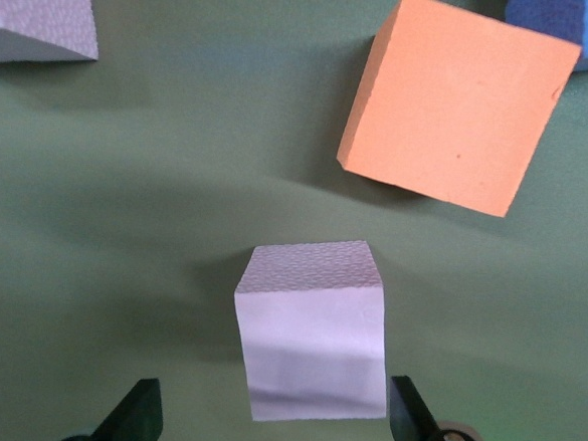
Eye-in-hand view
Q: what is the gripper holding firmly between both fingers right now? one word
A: nothing
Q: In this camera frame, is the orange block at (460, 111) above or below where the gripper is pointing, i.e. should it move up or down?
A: Up
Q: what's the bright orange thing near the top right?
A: it's an orange block with flat sides.
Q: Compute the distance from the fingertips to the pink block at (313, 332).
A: About 36 millimeters
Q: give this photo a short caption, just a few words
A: colorful blocks on a green surface
